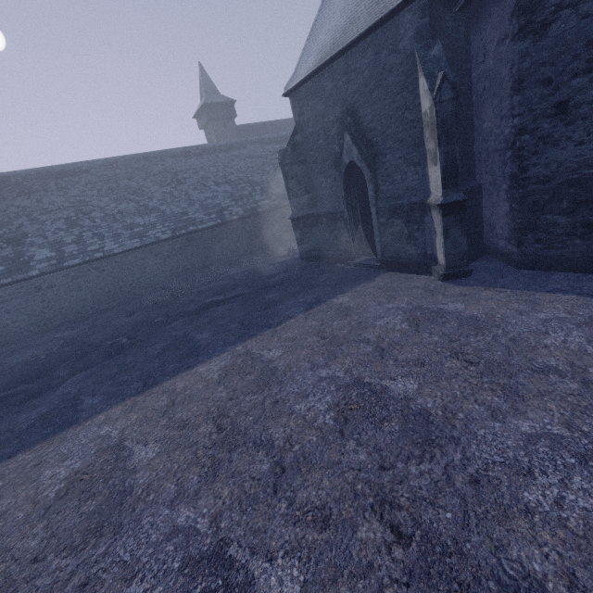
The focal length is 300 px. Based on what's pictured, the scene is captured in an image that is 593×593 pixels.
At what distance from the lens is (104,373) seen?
882 centimetres

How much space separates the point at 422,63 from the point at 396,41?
54.9 inches

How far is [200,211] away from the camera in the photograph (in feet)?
66.6

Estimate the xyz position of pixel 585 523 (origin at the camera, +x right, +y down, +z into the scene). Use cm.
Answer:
(279, 219, 287)

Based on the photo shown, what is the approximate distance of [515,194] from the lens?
8.03 metres

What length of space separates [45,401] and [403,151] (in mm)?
12855

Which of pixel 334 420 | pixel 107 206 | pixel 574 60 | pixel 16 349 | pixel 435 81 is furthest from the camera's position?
pixel 107 206

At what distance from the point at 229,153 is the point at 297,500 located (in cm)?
2669

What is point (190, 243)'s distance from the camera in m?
19.4

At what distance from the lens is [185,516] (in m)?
3.94

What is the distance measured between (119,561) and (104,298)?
1678 centimetres

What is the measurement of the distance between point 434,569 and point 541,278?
7744 mm

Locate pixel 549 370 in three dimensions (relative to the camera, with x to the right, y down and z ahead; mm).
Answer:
(4083, 1187, 4777)

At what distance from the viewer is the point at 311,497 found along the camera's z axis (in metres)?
3.77

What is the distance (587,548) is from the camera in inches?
106

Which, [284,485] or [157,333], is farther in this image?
[157,333]

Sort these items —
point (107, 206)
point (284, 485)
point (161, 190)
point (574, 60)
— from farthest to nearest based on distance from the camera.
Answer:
point (161, 190), point (107, 206), point (574, 60), point (284, 485)

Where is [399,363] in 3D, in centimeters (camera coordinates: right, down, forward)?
(205, 133, 587)

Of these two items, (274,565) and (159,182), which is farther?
(159,182)

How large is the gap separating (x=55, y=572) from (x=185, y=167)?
2409cm

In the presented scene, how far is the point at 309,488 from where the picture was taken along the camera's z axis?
3.88 m

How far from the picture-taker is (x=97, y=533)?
4.02 metres

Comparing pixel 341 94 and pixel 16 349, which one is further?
pixel 16 349
